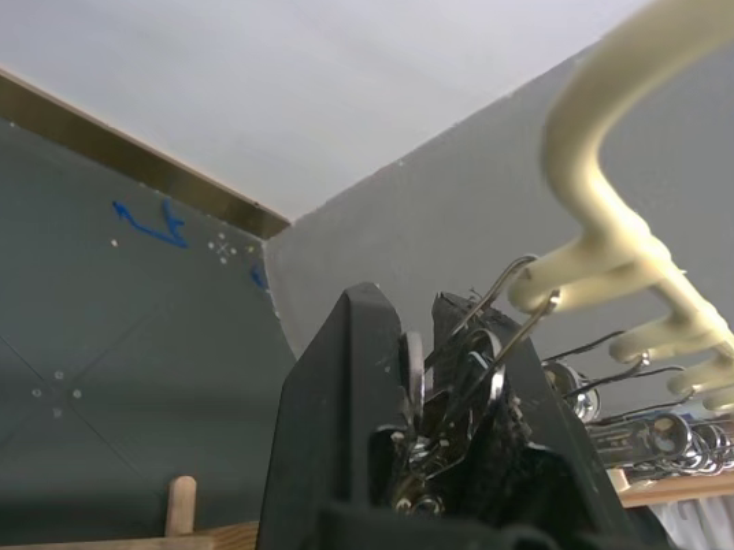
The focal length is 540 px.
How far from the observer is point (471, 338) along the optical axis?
0.08 m

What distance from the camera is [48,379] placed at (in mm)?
794

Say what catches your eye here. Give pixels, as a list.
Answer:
- metal clip [458, 390]

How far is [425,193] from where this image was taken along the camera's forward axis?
1.02 metres

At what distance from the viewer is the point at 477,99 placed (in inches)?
36.38

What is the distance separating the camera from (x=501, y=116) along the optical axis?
936 millimetres

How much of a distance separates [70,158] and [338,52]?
54.4 centimetres

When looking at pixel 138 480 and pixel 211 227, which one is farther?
pixel 211 227

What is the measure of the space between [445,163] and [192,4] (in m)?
0.49

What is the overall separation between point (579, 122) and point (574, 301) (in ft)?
0.10

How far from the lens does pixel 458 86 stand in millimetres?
896

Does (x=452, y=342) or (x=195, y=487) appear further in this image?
(x=195, y=487)

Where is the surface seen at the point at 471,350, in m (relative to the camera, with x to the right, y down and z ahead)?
(0.015, 0.011, 0.077)

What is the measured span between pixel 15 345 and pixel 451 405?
0.88 m

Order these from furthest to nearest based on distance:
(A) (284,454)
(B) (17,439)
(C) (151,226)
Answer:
(C) (151,226)
(B) (17,439)
(A) (284,454)

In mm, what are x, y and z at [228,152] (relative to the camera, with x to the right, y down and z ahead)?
(-253, -223, 982)

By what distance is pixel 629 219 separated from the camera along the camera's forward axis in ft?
0.30

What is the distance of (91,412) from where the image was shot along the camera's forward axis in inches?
32.39
